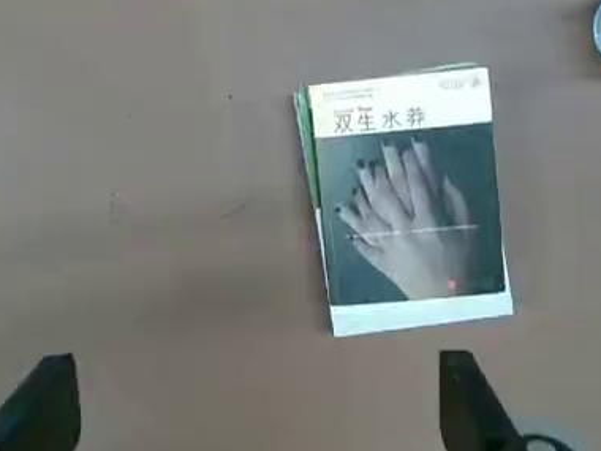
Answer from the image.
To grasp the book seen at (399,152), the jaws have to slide right.
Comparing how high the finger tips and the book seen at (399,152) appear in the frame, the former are lower.
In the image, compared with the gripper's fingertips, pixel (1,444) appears lower.
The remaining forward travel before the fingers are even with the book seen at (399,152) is 16.4 inches.
